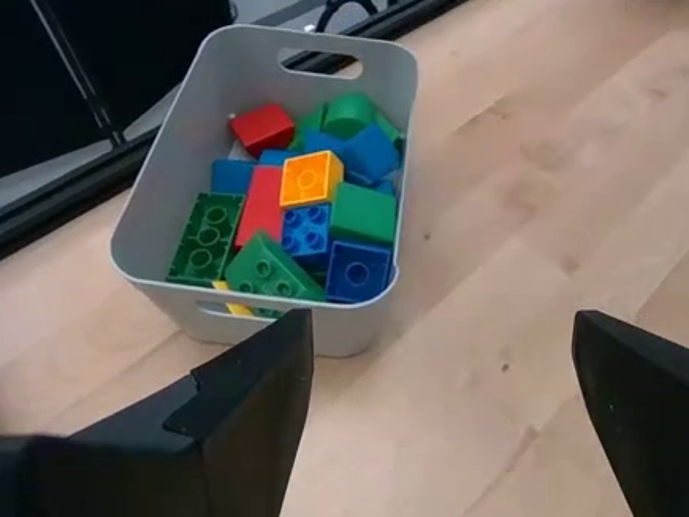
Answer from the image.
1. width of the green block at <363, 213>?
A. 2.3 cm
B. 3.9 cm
B
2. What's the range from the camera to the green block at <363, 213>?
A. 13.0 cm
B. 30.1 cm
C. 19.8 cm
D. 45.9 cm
B
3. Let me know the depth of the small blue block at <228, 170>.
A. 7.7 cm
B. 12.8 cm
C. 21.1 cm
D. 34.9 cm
D
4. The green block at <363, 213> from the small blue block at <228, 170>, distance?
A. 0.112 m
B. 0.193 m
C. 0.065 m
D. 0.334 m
A
